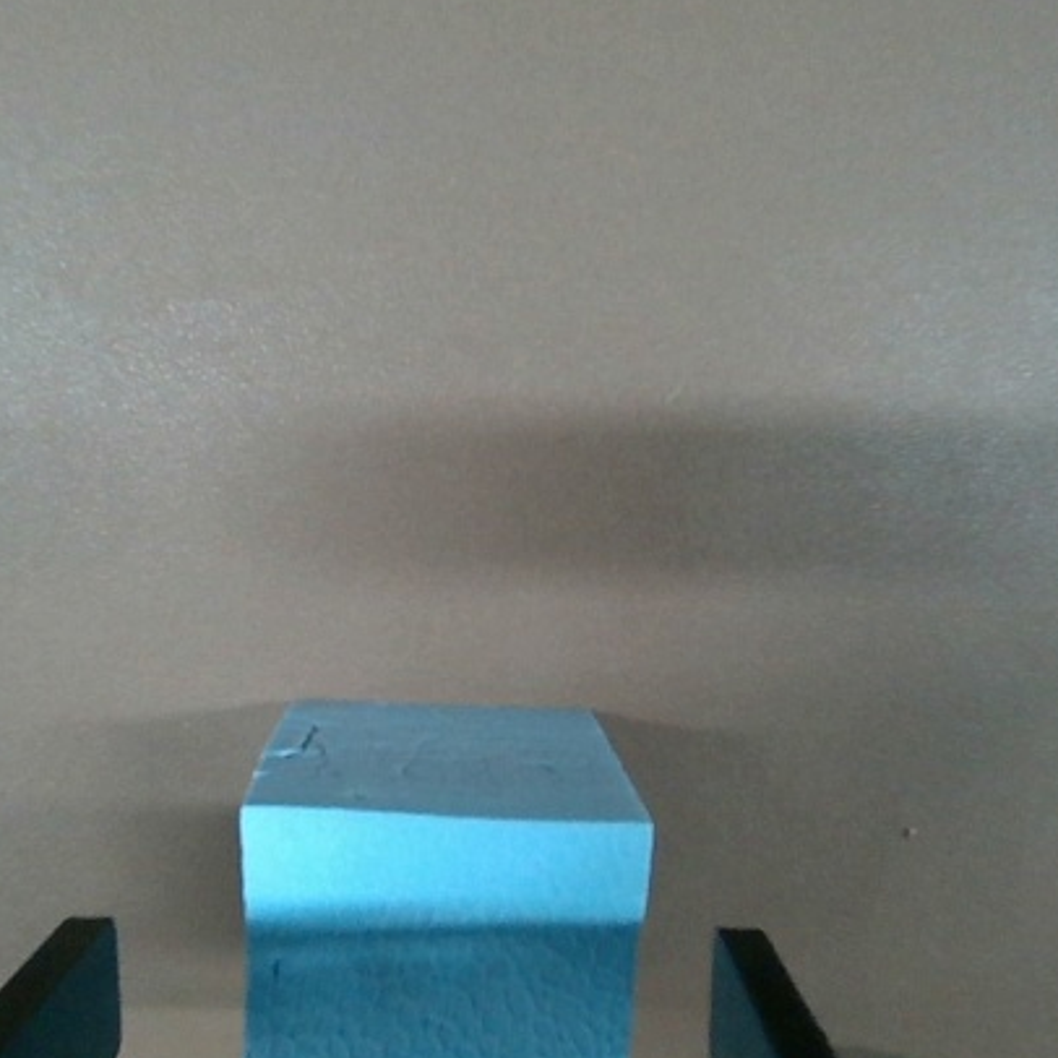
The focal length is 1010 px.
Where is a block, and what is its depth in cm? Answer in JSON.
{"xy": [441, 973], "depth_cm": 14.6}
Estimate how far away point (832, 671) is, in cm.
20.4
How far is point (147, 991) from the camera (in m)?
0.208
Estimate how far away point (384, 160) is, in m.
0.183
